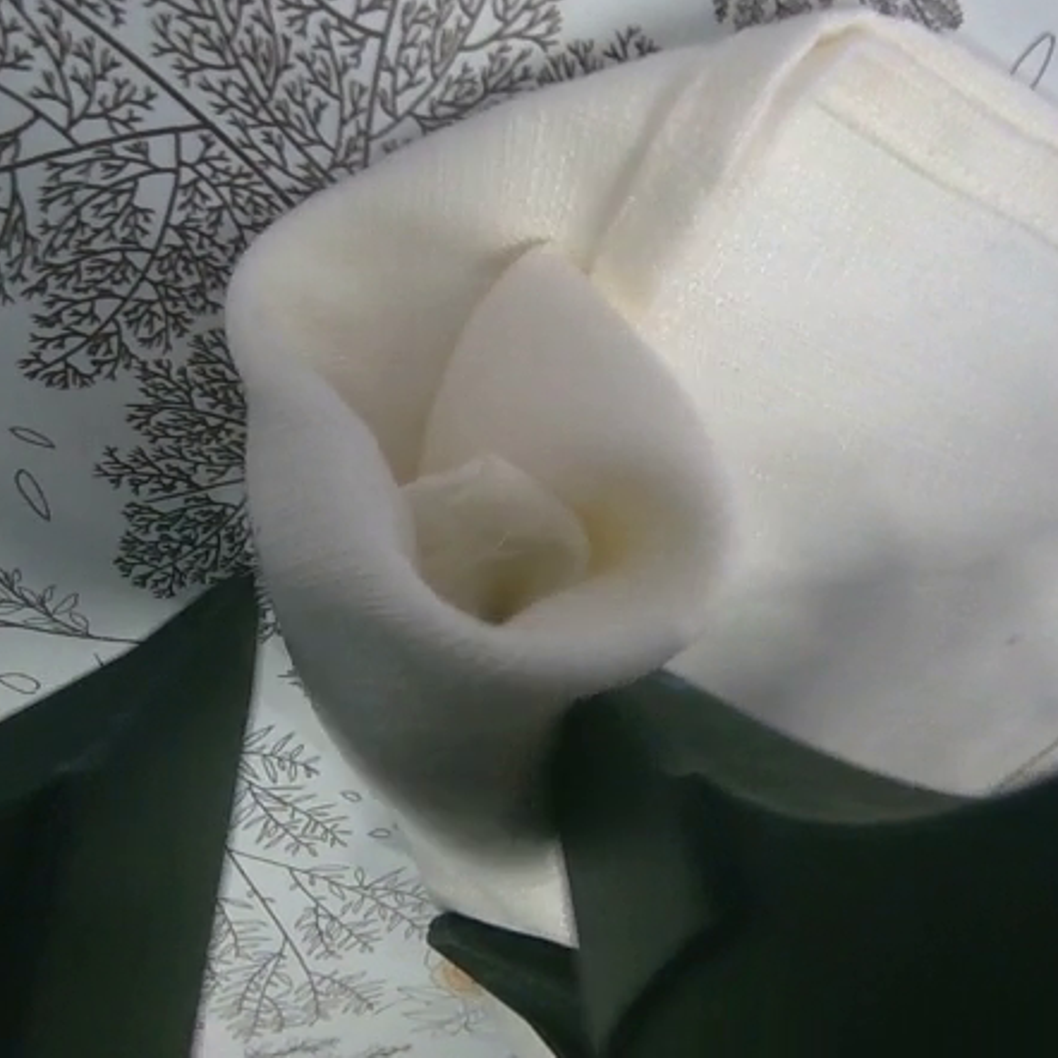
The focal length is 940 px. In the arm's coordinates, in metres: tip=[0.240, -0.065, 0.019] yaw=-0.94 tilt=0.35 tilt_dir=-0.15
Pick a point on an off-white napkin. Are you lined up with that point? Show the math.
Off-white napkin: pixel (748, 362)
Going straight down, the gripper lands at: (389, 605)
Error right in the picture ≈ 0.053 m
Error up in the picture ≈ 0.038 m
Picture right, in the arm's axes = (cos(yaw), sin(yaw)) = (cos(-0.94), sin(-0.94)) = (0.590, -0.808)
Picture up, in the arm's axes = (-sin(yaw), cos(yaw)) = (0.808, 0.590)
Move = error right · picture right + error up · picture up = 0.053 · (0.590, -0.808) + 0.038 · (0.808, 0.590) = (0.062, -0.020) m
Target = tip + move = (0.240, -0.065) + (0.062, -0.020) = (0.302, -0.085) m
Distance to move = √(0.062² + (-0.020)²) = 0.065 m
Lined up (within 0.02 m)? 0.065 ≥ 0.02, so no
